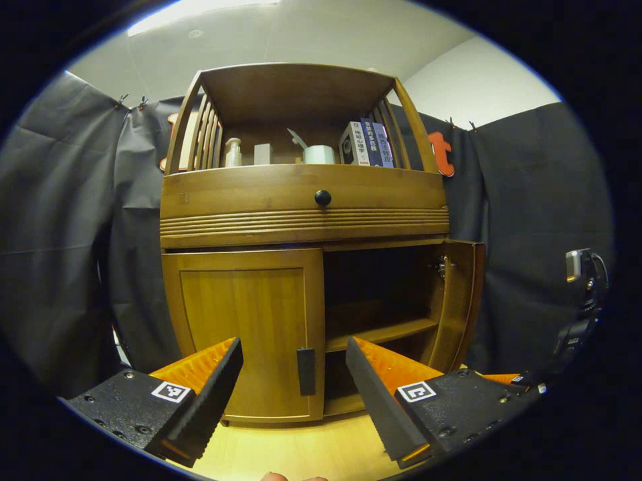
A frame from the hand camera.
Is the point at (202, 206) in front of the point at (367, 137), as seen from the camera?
Yep
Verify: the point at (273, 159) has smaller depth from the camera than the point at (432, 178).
Nope
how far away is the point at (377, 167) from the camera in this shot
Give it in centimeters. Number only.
39.9
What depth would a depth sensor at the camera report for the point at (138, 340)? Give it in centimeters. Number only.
52.7
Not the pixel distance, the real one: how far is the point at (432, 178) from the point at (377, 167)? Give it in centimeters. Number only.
14.9
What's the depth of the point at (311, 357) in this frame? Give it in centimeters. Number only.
35.3
